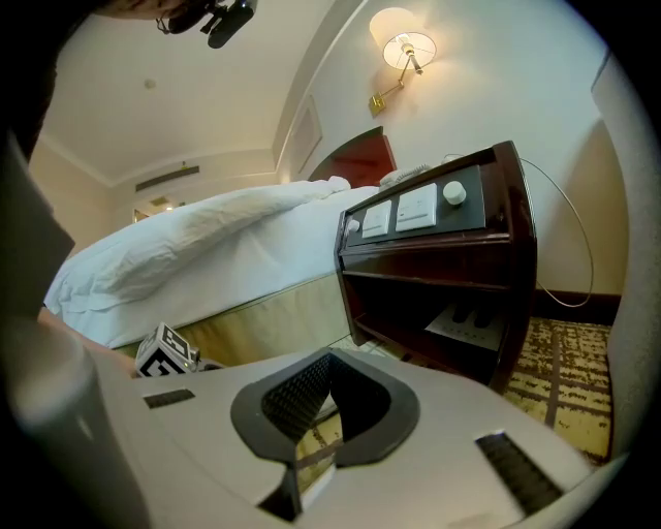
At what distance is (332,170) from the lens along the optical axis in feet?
4.03

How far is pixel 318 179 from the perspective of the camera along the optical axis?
1.46 meters

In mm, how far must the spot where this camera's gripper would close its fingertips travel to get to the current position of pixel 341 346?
551

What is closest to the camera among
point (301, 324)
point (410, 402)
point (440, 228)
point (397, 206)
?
point (410, 402)

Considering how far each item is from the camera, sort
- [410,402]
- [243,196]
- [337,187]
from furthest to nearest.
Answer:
[337,187] → [243,196] → [410,402]

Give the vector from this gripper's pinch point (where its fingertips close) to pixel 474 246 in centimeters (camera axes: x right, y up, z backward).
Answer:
(21.0, 8.4, -6.5)

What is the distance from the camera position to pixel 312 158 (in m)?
1.48

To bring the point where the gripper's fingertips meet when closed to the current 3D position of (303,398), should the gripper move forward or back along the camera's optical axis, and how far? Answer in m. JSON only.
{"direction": "back", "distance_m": 0.030}

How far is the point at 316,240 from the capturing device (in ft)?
1.80

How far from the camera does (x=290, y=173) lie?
2.13 meters

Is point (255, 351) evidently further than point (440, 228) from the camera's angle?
Yes

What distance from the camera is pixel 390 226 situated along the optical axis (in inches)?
13.15

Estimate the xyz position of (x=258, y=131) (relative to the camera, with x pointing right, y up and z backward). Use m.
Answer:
(-1.369, 2.613, -2.254)

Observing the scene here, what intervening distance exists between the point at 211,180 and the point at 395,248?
143.38 inches

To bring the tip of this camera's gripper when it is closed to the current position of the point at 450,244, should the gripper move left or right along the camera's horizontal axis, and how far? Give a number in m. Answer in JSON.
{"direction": "right", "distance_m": 0.193}

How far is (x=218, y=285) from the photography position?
39.9 cm

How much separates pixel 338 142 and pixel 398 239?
1215 mm

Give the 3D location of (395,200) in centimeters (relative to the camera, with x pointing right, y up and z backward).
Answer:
(15.2, 15.8, -33.3)

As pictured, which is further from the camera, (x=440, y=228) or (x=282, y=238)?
(x=282, y=238)

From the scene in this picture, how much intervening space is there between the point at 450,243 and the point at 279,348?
56.2cm

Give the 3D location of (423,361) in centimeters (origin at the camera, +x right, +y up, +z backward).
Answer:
(21.8, -21.7, -29.8)

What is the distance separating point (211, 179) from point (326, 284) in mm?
3465

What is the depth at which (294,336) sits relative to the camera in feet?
1.70

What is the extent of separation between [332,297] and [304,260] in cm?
17.3

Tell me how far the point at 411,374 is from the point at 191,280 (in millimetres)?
528

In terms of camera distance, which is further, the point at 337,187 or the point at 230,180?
the point at 230,180

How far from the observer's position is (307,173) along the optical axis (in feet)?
5.46
